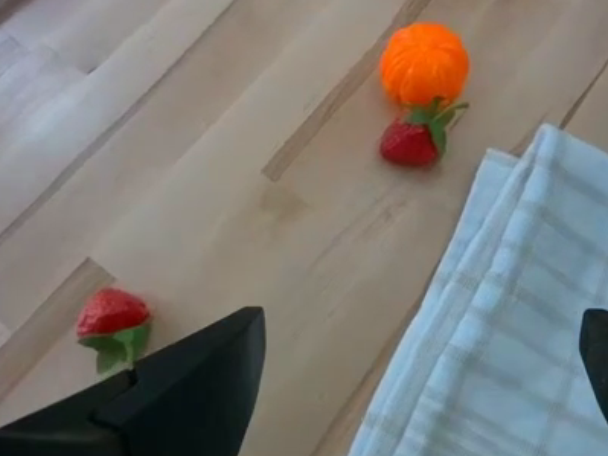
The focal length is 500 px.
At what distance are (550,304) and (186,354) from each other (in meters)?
0.20

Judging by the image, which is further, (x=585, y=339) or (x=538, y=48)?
(x=538, y=48)

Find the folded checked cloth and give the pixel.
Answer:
(605, 299)

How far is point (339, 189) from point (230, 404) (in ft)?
0.69

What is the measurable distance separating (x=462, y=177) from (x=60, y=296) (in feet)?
0.77

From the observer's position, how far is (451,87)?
27.6cm

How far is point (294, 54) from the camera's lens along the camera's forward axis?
327mm

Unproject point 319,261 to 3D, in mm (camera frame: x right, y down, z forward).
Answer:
(9, 19, 277)

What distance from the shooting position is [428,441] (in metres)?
0.21

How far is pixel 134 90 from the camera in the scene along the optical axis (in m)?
0.33

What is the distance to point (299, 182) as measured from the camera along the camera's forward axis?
0.969ft

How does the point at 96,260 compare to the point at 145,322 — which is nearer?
the point at 145,322

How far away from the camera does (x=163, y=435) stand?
0.227 ft

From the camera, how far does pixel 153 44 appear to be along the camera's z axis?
342 mm

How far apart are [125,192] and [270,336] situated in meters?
0.12

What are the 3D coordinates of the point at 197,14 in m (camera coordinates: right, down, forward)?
(-0.069, -0.142, 0.348)

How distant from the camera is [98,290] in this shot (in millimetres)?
288

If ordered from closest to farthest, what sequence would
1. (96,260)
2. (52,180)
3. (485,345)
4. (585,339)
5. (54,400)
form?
(585,339) → (485,345) → (54,400) → (96,260) → (52,180)
